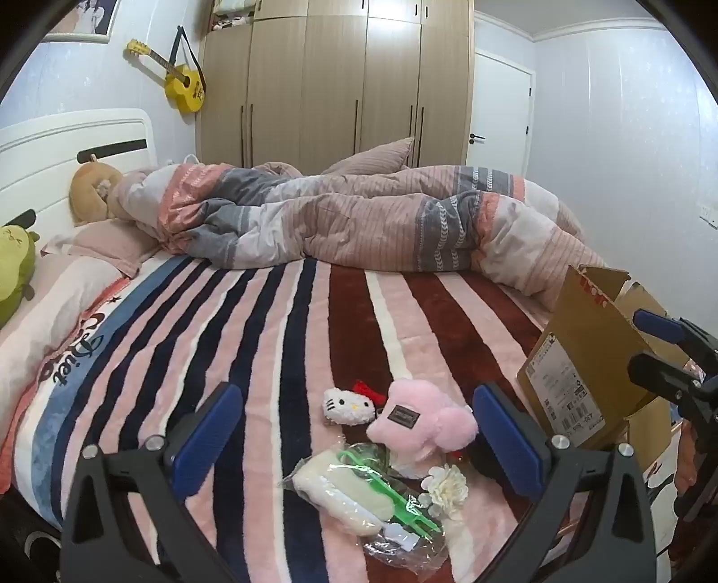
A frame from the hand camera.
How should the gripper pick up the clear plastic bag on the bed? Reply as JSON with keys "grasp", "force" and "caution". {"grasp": "close across the bag and its contents, not just the loose film", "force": "gentle to moderate", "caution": "the film is slick and can slip or tear, and the flower and pink plush are right next to it"}
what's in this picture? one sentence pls A bedroom seen from a robot's camera, with small plush items and a clear plastic bag on a striped bed and an open cardboard box to the right.
Give me the range from the camera to the red bow at pixel (368,392). (Unit: cm) Roughly is fine. Leave out the unit. 29
how far the striped fleece blanket at pixel (341,314) from the red bow at pixel (368,392)
(Unit: cm) Roughly is fine. Leave out the unit. 18
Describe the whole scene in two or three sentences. A bed with a striped cover fills most of the view, with a rumpled patchwork-style duvet across the far side and pillows and plush toys at the left. Near the gripper are a Hello Kitty plush, a pink fluffy item, a cream flower and a clear bag with something green inside, with an open cardboard box on the right. Behind the bed are tall wood-tone wardrobes, a white door and a yellow guitar-shaped item on the wall.
Looking at this photo, what's the depth of the point at pixel (402,416) in cm? Roughly is fine. Leave out the unit. 23
